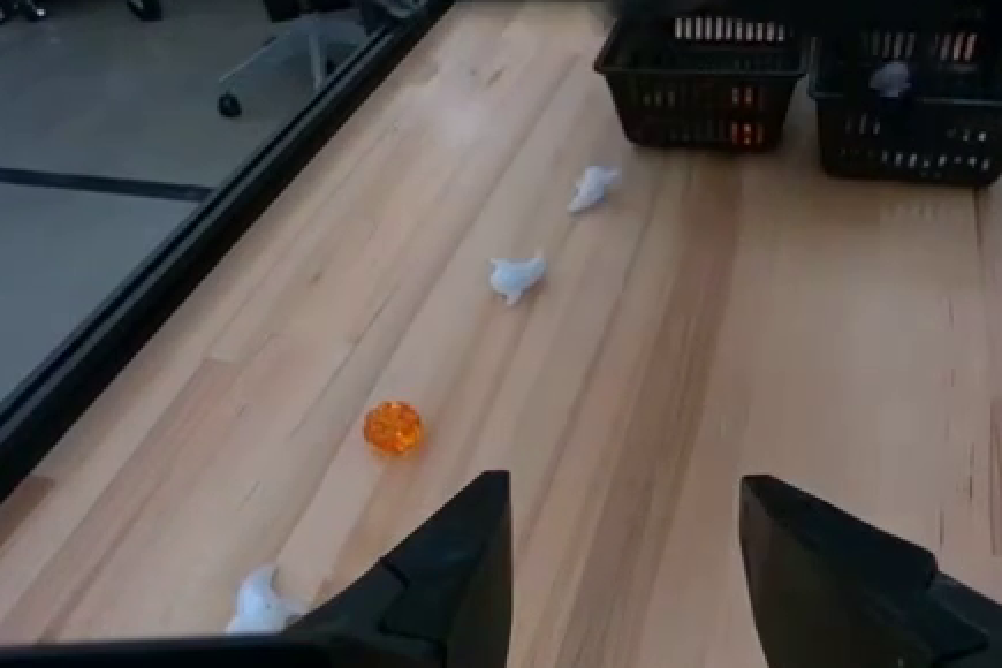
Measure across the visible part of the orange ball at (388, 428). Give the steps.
Actual size ~ 2.3 cm
Edge pixels: (365, 428), (422, 428)
Size in pixels = 422 - 365 = 57 px
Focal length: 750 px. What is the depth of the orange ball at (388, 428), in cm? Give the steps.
Depth = focal length * actual size / size in pixels = 750 * 2.3 / 57 = 30.3 cm
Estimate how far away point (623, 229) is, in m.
0.389
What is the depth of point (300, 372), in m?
0.343
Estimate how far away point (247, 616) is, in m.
0.256
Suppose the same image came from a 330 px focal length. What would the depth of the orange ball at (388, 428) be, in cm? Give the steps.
Depth = focal length * actual size / size in pixels = 330 * 2.3 / 57 = 13.3 cm
